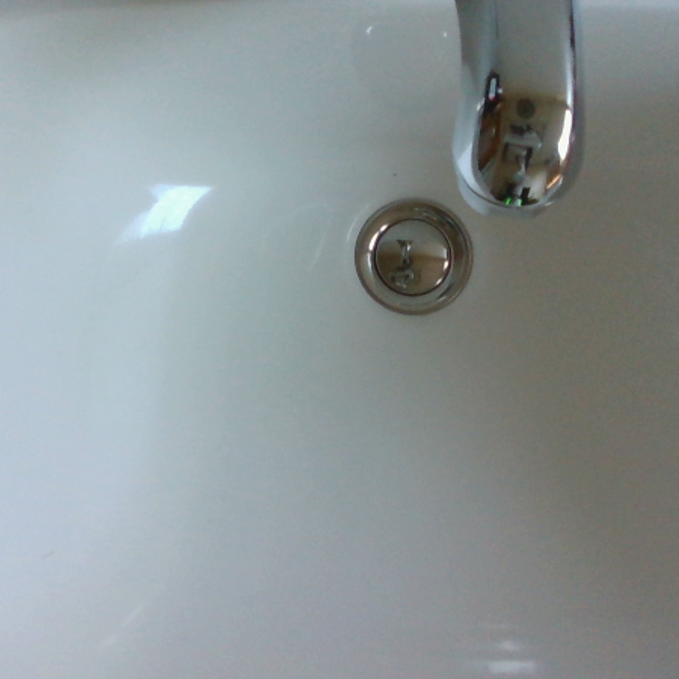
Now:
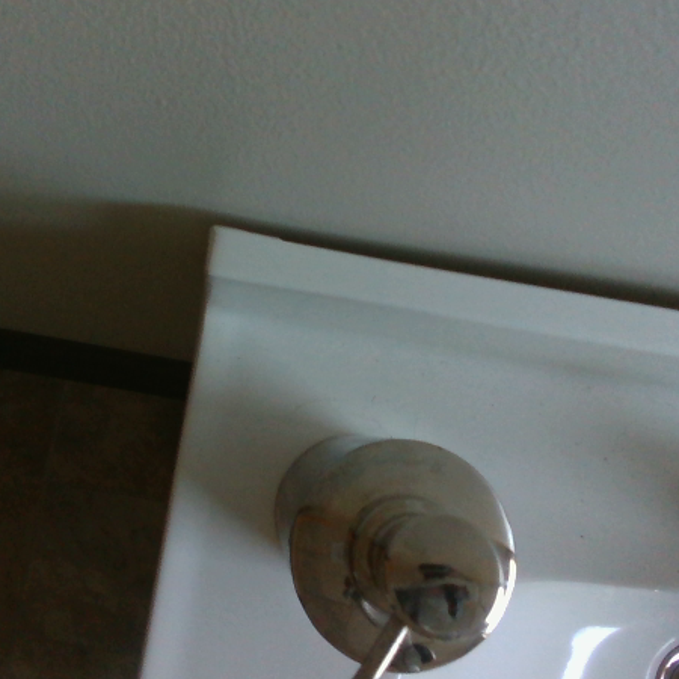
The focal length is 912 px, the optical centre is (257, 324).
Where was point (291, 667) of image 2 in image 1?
out of view
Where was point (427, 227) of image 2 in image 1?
out of view
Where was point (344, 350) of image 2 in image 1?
out of view
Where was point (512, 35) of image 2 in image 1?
out of view
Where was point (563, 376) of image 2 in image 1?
out of view
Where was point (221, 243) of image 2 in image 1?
out of view
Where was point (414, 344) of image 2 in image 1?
out of view
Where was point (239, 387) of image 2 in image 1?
out of view
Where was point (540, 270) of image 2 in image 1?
out of view
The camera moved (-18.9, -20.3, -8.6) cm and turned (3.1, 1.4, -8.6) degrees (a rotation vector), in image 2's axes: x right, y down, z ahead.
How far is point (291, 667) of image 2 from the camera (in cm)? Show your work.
In image 1: out of view, so can't triangulate
Depth ≈ 40.6 cm
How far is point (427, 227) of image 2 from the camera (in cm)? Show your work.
In image 1: out of view, so can't triangulate
Depth ≈ 34.1 cm
